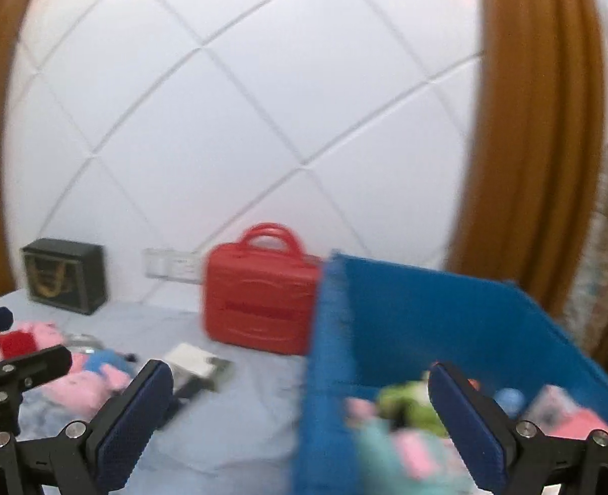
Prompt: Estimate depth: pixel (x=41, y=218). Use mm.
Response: 652 mm

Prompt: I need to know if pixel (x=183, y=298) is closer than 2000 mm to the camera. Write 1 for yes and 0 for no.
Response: 1

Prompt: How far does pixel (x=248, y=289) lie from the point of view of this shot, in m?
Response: 0.697 m

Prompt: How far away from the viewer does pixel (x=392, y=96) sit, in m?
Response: 0.654 m

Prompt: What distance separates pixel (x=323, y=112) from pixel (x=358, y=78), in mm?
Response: 121 mm

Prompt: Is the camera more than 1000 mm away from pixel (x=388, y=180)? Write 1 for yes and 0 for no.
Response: 0

